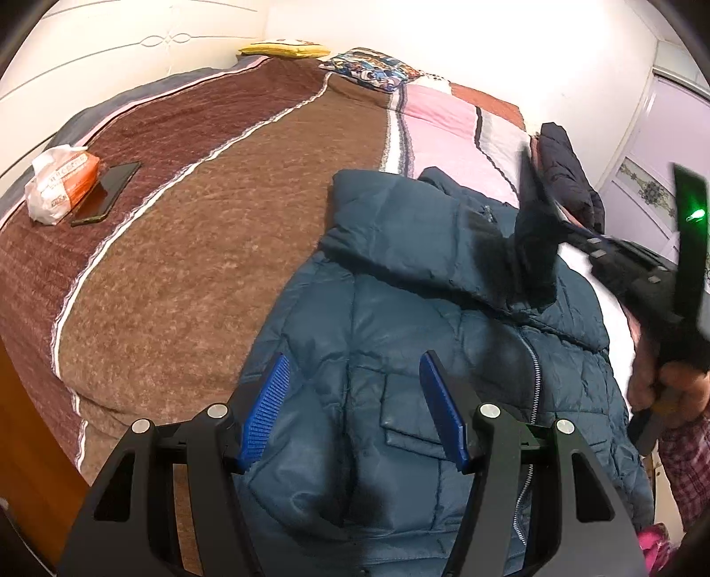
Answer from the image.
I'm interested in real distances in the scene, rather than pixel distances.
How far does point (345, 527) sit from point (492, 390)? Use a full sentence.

The distance of point (492, 390) from point (345, 527) is about 15.9cm.

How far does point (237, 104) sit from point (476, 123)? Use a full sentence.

The distance of point (476, 123) from point (237, 104) is about 99.3cm.

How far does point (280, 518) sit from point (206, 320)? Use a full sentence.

The distance of point (206, 320) from point (280, 518) is about 16.5cm.

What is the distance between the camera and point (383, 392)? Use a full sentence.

Point (383, 392) lies at roughly 17.5cm from the camera.

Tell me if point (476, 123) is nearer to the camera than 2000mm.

Yes

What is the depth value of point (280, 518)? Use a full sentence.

The distance from the camera to point (280, 518) is 10.4cm.

